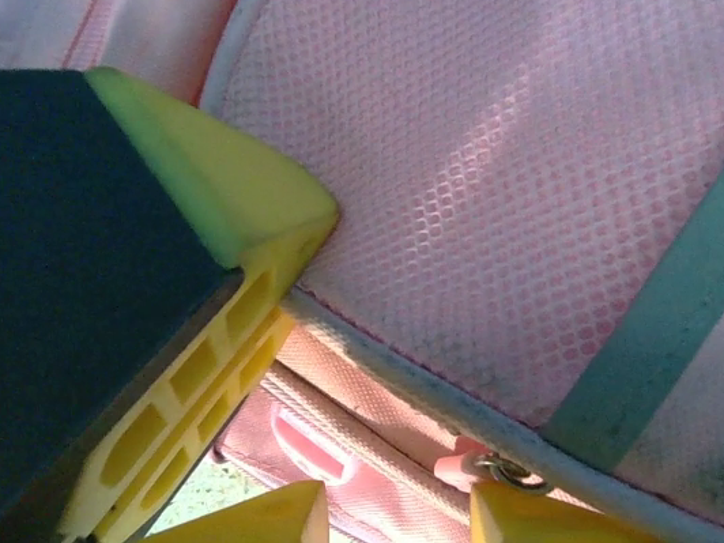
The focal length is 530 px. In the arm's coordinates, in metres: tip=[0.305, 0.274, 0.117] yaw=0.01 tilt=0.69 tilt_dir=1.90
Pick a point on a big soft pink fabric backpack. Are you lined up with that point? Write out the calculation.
Big soft pink fabric backpack: pixel (568, 282)
Where the gripper would land if lowered vertically: (429, 490)
Gap right in the picture ≈ 0.029 m
Gap up in the picture ≈ 0.034 m
Picture right, in the arm's axes = (cos(yaw), sin(yaw)) = (cos(0.01), sin(0.01)) = (1.000, 0.010)
Picture up, in the arm's axes = (-sin(yaw), cos(yaw)) = (-0.010, 1.000)
Move = gap right · picture right + gap up · picture up = 0.029 · (1.000, 0.010) + 0.034 · (-0.010, 1.000) = (0.029, 0.034) m
Goal = tip + move = (0.305, 0.274) + (0.029, 0.034) = (0.334, 0.308) m
Distance to move = √(0.029² + 0.034²) = 0.045 m
Lined up (within 0.02 m)? 0.045 ≥ 0.02, so no
